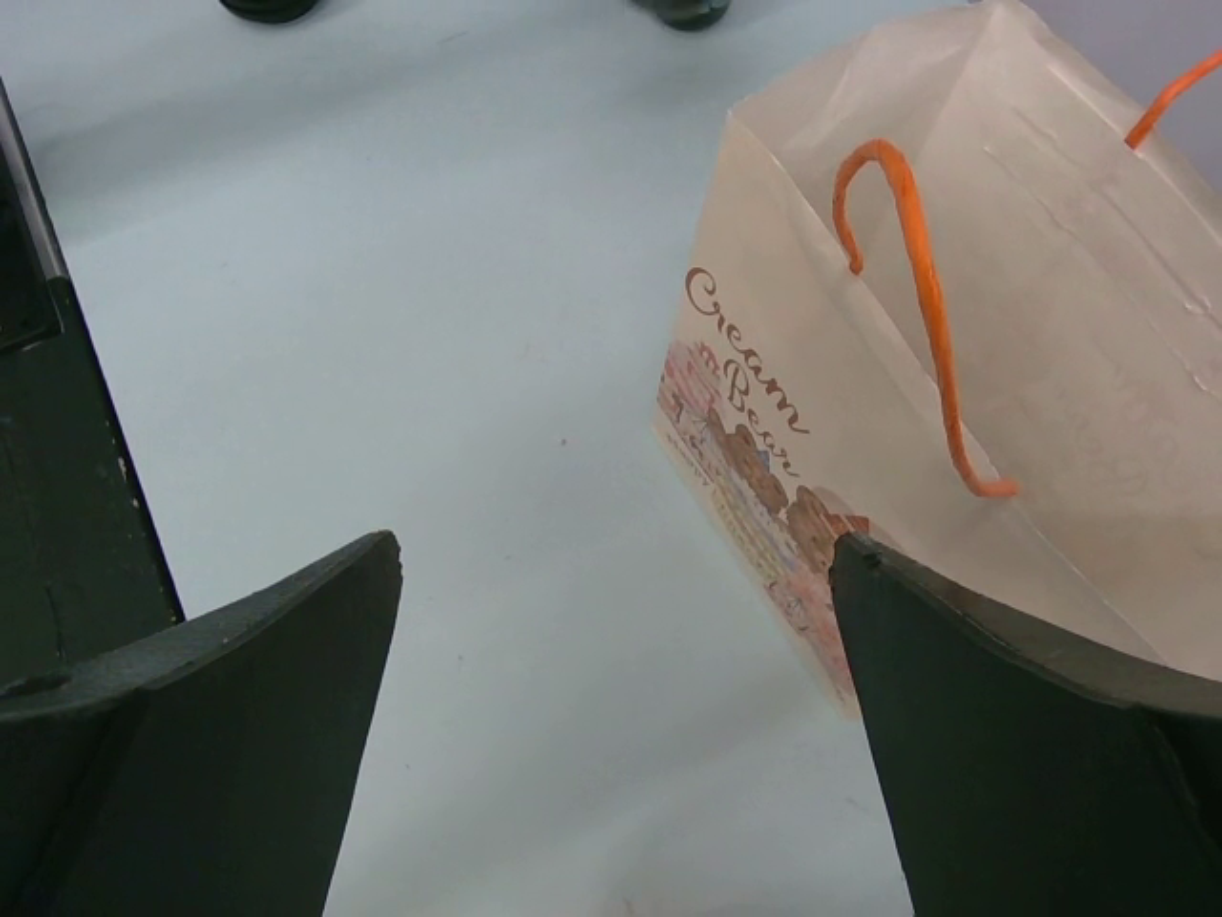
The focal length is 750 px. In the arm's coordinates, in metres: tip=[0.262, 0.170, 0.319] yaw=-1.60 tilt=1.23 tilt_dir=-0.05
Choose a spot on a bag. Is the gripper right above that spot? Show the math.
Bag: at (1072, 239)
Where the gripper would land: (591, 666)
Offset right in the picture ≈ 0.176 m
Offset up in the picture ≈ 0.138 m
Picture right, in the arm's axes = (cos(yaw), sin(yaw)) = (cos(-1.60), sin(-1.60)) = (-0.029, -1.000)
Picture up, in the arm's axes = (-sin(yaw), cos(yaw)) = (1.000, -0.029)
Move = offset right × picture right + offset up × picture up = 0.176 × (-0.029, -1.000) + 0.138 × (1.000, -0.029) = (0.133, -0.180) m
Goal = tip + move = (0.262, 0.170) + (0.133, -0.180) = (0.395, -0.010) m
Distance to move = √(0.133² + (-0.180)²) = 0.224 m
Lined up (within 0.02 m)? 0.224 ≥ 0.02, so no
